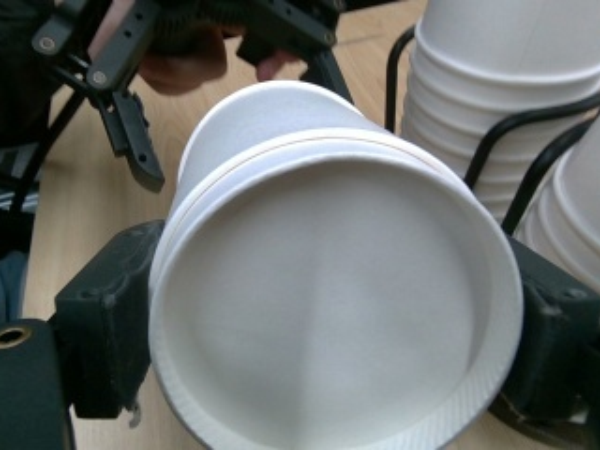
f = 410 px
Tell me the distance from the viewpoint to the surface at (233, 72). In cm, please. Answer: 45.3 cm
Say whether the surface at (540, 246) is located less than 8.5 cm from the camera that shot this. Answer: no
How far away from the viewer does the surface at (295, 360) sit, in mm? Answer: 76 mm
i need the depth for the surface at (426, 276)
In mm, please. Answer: 74 mm
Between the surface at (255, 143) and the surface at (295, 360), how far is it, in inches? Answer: 1.6 in
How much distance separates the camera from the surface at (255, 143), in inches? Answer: 2.8 in
